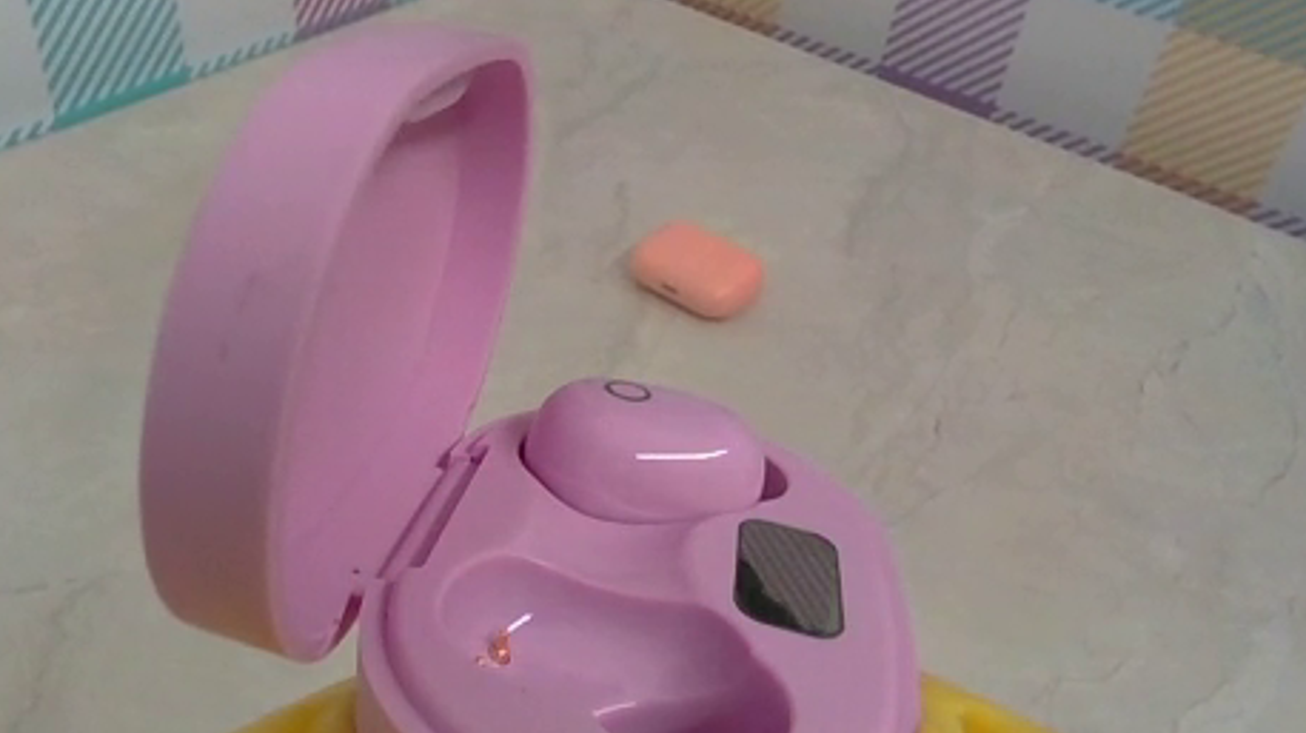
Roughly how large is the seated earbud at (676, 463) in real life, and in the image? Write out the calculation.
Physical span ≈ 2.0 cm
Endpoints: (529, 432), (763, 482)
Span in the image = √((763 − 529)² + (482 − 432)²) = 239 px
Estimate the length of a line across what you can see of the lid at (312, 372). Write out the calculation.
Physical span ≈ 4.0 cm
Endpoints: (225, 635), (428, 26)
Span in the image = √((428 − 225)² + (635 − 26)²) = 642 px
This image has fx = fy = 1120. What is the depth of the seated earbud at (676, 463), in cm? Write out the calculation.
Distance = focal length × physical span / span in the image = 1120 × 2.0 / 239 = 9.4 cm
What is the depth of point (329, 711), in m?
0.079
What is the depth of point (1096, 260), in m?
0.599
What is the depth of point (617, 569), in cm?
8.3
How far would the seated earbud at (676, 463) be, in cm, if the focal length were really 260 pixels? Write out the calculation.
Distance = focal length × physical span / span in the image = 260 × 2.0 / 239 = 2.2 cm
